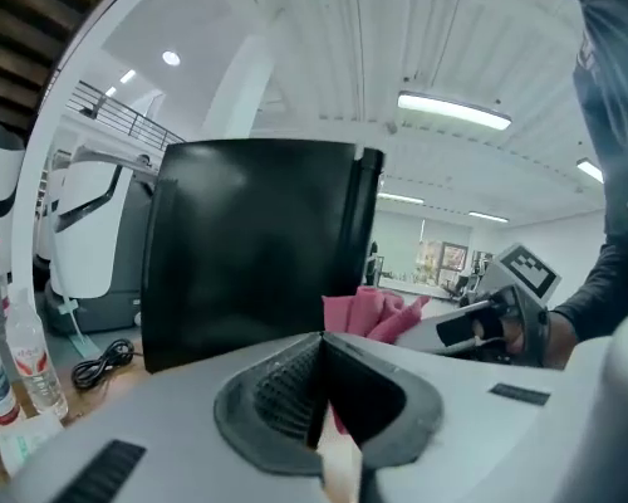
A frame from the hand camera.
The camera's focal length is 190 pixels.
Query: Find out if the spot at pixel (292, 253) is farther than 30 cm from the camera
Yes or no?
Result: no
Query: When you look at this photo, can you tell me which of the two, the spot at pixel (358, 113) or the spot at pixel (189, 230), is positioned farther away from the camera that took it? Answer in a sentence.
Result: It would be the spot at pixel (358, 113).
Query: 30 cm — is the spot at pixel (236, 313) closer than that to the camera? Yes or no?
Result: yes
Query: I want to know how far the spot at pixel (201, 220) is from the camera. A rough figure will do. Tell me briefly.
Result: Close to 26 cm.
